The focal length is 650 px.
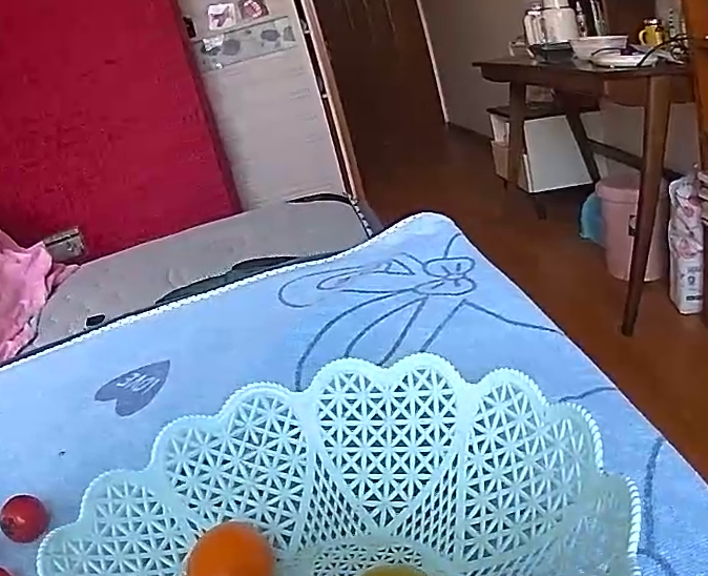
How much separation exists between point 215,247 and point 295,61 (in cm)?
168.9

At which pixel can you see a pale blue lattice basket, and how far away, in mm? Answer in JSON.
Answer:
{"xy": [412, 419], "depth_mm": 276}

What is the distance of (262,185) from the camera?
3386mm

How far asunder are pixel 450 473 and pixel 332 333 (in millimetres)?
195

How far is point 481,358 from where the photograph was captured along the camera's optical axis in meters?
0.379

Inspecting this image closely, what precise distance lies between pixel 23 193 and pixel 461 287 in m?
3.021

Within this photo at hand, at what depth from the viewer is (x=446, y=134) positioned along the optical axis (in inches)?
204.87

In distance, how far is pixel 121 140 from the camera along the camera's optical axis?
2.923 meters

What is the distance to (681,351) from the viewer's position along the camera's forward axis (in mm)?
1643

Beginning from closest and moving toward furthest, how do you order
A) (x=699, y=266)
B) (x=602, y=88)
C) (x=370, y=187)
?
(x=602, y=88)
(x=699, y=266)
(x=370, y=187)

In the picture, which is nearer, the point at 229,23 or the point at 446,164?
the point at 229,23

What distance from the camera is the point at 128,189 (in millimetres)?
2988

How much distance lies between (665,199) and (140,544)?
193.2 centimetres

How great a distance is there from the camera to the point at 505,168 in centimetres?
299.8

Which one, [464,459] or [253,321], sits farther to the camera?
[253,321]

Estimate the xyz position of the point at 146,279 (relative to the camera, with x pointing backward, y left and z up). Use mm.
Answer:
(-1917, 630, 42)

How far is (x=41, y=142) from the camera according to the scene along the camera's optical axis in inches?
112.97

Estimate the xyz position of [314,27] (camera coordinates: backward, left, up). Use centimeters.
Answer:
(-331.3, 18.3, 142.5)

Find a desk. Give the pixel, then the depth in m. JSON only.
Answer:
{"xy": [601, 82], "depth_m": 1.593}
